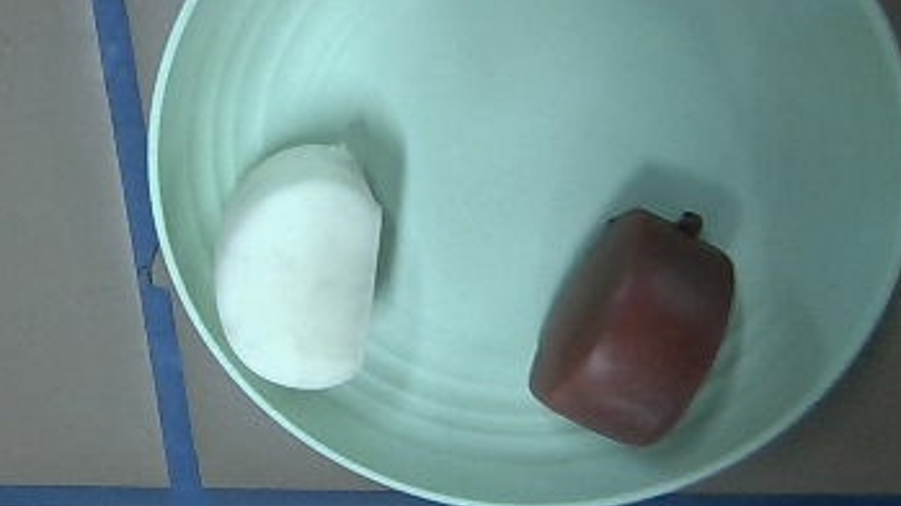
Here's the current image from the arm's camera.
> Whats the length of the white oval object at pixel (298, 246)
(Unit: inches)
3
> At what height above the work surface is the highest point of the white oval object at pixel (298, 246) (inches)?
2
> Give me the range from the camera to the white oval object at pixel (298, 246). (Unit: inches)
13
